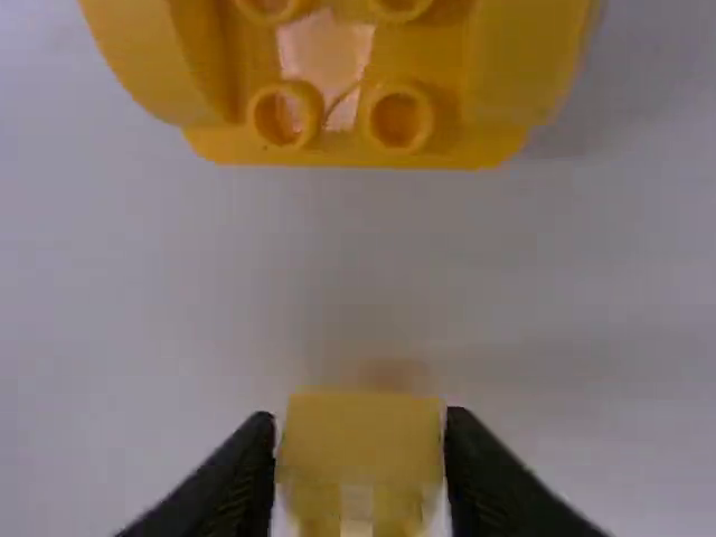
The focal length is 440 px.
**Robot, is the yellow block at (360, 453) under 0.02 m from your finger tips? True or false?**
true

